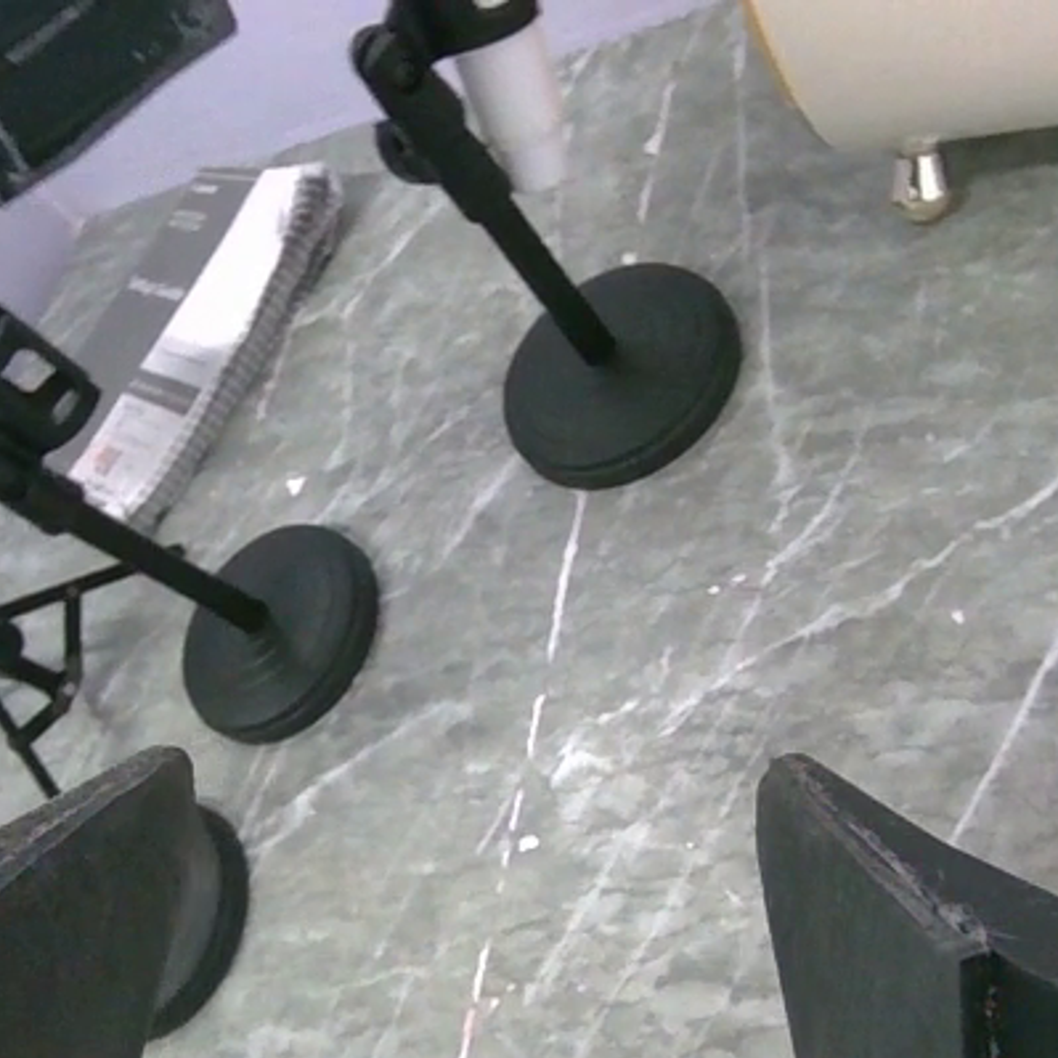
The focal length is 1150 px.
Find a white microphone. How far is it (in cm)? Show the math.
Location: (510, 80)
Edges: (470, 106), (557, 81)
Apparent size = sqrt((557 - 470)^2 + (106 - 81)^2) = 91 px
Actual size ≈ 3.2 cm
Distance = focal length * actual size / apparent size = 1150 * 3.2 / 91 = 40.4 cm
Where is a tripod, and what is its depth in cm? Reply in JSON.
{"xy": [627, 359], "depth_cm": 49.9}
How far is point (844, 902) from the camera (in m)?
0.109
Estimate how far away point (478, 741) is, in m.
0.478
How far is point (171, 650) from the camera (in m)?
0.608
